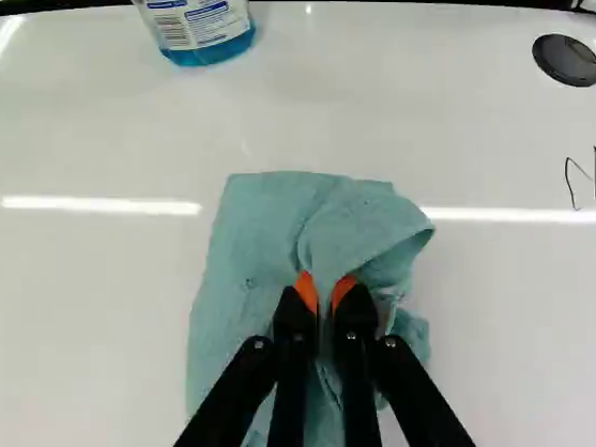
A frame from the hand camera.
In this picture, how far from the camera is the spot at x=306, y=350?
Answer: That's 4.7 inches.
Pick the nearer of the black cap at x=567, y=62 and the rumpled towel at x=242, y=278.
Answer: The rumpled towel is nearer.
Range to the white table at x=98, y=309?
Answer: 8.9 inches, roughly.
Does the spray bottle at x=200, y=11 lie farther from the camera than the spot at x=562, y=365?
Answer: yes
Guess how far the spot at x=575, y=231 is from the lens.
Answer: Around 8.5 inches.
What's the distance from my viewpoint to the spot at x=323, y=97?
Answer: Around 11.4 inches.
